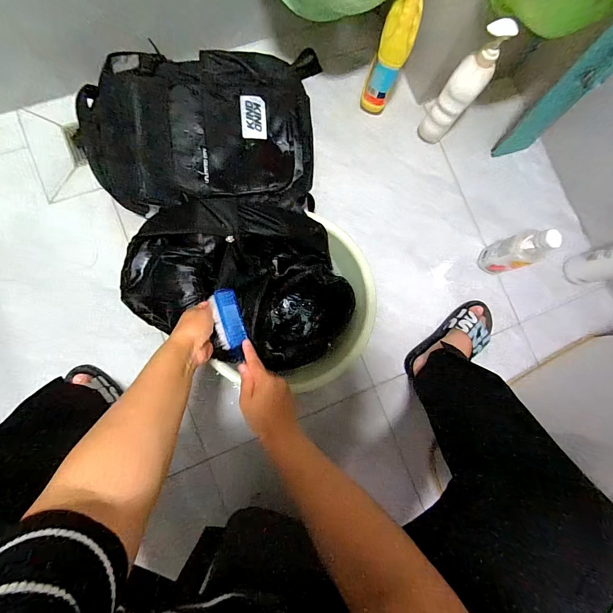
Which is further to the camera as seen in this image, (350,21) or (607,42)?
(350,21)

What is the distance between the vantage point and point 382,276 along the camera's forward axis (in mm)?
776

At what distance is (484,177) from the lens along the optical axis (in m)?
0.87

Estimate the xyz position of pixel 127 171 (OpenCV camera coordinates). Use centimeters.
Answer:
(-38.9, -29.4, 66.9)

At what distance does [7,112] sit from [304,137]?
2.291 feet

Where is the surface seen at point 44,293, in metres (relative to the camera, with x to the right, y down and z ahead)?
(-0.603, -0.029, 0.710)

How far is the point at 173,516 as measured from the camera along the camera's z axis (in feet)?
2.11

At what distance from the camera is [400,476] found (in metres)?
0.69

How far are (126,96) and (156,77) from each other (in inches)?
2.98

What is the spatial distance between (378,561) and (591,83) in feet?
3.01

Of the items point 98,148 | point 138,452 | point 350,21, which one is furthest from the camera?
point 350,21

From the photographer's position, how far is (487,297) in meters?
0.79

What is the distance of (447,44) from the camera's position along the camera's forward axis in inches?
27.27

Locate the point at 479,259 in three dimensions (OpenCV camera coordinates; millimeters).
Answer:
(447, -121, 795)

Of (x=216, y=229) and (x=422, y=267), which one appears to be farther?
(x=422, y=267)

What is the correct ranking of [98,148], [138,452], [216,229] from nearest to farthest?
[138,452] < [216,229] < [98,148]

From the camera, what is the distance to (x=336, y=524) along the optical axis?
32.5cm

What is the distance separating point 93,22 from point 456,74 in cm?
82.5

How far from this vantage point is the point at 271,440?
0.41 meters

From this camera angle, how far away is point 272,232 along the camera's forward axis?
57.8cm

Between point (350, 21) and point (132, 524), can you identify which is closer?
point (132, 524)

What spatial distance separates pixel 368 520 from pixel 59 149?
3.219ft

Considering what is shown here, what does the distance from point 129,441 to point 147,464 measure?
0.098 feet
